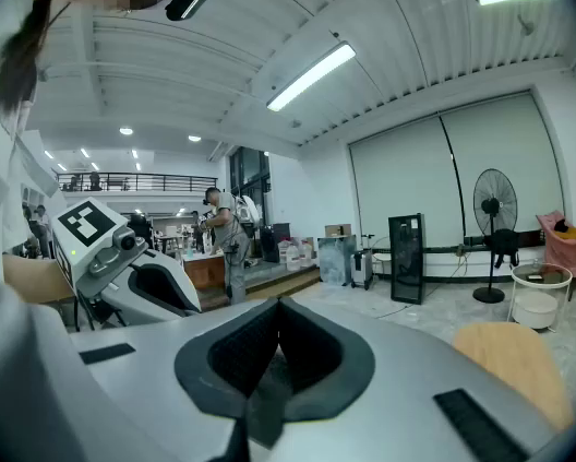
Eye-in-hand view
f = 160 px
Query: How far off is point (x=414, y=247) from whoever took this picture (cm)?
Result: 168.2 centimeters
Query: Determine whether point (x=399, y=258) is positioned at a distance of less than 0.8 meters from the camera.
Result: no
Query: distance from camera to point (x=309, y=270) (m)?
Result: 3.347 meters
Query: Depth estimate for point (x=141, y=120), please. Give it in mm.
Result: 1590 millimeters
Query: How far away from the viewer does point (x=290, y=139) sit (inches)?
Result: 130.6 inches
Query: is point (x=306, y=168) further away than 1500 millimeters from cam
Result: yes
